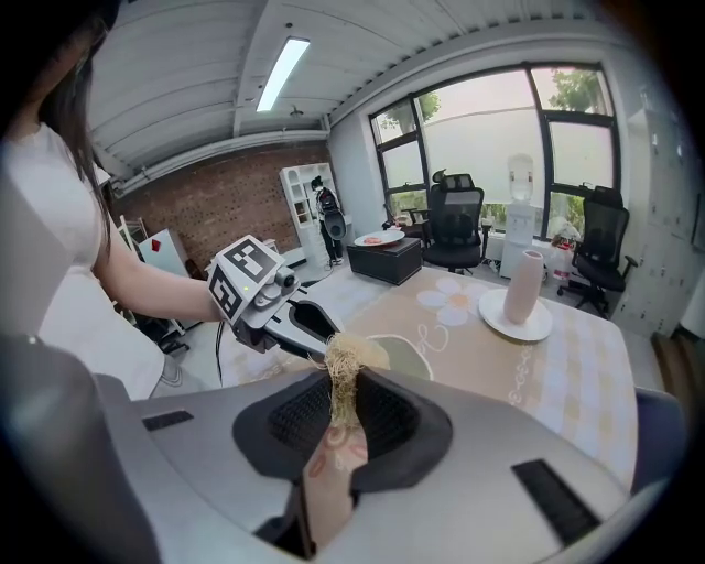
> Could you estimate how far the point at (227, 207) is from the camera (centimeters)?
About 229.2 centimeters.
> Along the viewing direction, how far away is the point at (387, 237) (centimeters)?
Roughly 47.7 centimeters from the viewpoint.
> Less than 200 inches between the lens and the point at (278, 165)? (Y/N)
Y
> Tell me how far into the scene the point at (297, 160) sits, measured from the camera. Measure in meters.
Estimated at 2.681 meters.
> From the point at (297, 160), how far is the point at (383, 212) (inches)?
I get 76.5 inches.
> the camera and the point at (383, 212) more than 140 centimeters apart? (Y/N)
Y
